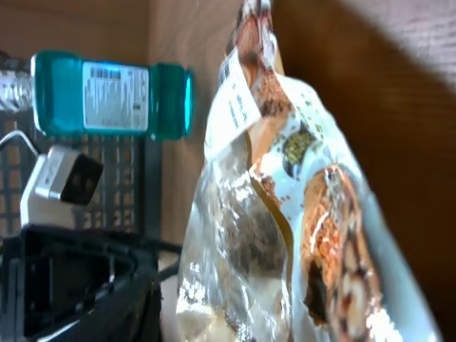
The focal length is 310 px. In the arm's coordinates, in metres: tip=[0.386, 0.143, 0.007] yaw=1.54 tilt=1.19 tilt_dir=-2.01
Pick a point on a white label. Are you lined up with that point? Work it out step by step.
White label: at (115, 84)
Spot straight below the gripper: (317, 270)
Gap right in the picture ≈ -0.209 m
Gap up in the picture ≈ 0.102 m
Picture right, in the arm's axes = (cos(yaw), sin(yaw)) = (cos(1.54), sin(1.54)) = (0.031, 1.000)
Picture up, in the arm's axes = (-sin(yaw), cos(yaw)) = (-1.000, 0.031)
Move = gap right × picture right + gap up × picture up = -0.209 × (0.031, 1.000) + 0.102 × (-1.000, 0.031) = (-0.108, -0.206) m
Goal = tip + move = (0.386, 0.143) + (-0.108, -0.206) = (0.278, -0.063) m
Length of the move = √((-0.108)² + (-0.206)²) = 0.233 m
Lined up (within 0.02 m)? 0.233 ≥ 0.02, so no
